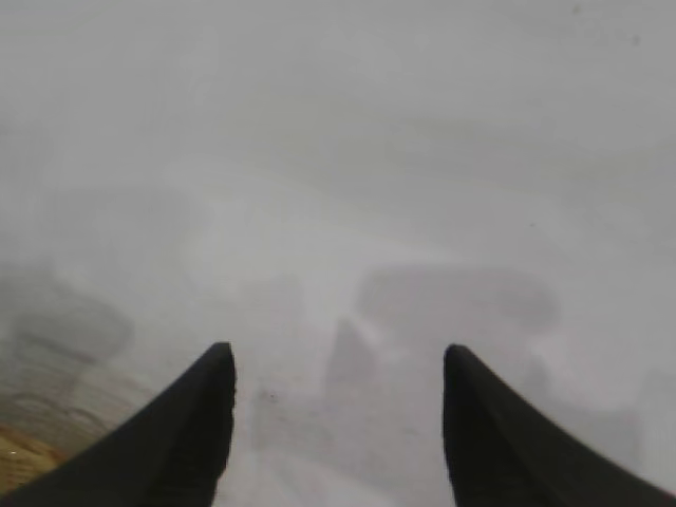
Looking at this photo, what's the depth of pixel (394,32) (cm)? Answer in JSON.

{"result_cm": 30.2}

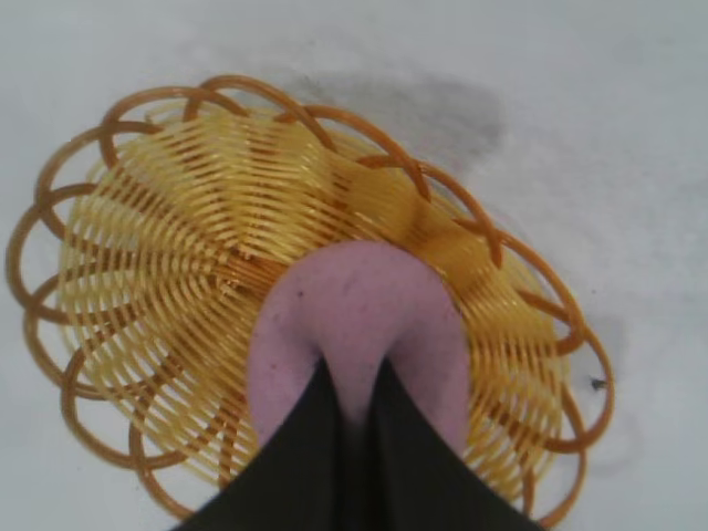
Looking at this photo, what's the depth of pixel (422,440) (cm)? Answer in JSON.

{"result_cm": 8.8}

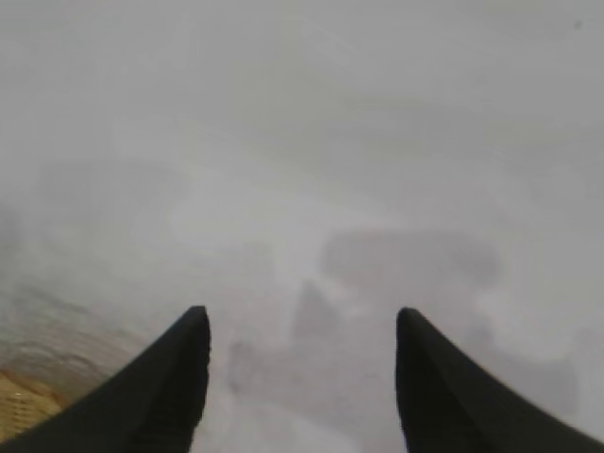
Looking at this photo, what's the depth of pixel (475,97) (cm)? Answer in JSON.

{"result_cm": 27.5}

